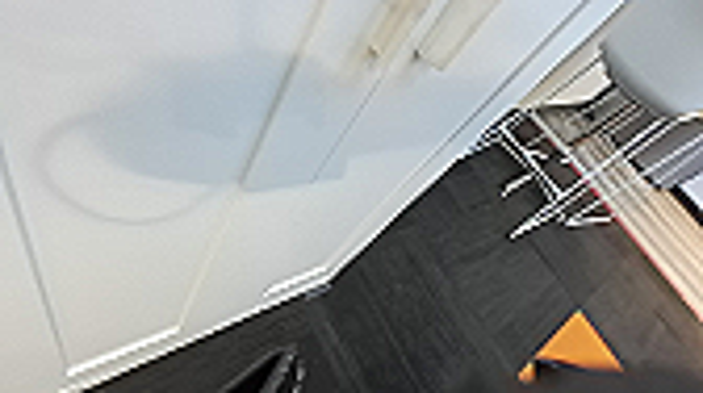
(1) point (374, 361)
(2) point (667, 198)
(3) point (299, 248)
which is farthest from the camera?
(2) point (667, 198)

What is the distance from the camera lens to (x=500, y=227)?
1784mm

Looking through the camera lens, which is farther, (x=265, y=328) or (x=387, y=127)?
(x=265, y=328)

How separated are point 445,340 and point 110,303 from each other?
105.6 centimetres

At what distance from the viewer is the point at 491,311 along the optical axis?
57.20 inches

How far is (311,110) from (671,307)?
2539mm

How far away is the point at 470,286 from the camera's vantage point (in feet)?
4.858

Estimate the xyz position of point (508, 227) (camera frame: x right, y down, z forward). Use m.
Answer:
(0.784, 0.102, 1.815)

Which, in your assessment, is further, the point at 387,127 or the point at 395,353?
the point at 395,353

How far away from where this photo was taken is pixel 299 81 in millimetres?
332

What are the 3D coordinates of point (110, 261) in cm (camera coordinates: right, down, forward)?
(-28.1, 6.5, 44.6)

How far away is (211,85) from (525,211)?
77.36 inches

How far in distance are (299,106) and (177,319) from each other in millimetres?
587

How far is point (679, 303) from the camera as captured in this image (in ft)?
6.906

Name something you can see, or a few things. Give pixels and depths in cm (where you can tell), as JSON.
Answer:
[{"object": "dark floor", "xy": [441, 303], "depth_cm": 137.0}, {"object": "wire rack", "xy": [571, 169]}]

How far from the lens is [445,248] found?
154.1 cm

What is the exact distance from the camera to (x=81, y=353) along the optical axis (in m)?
0.642

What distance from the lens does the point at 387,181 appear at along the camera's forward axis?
2.258 ft
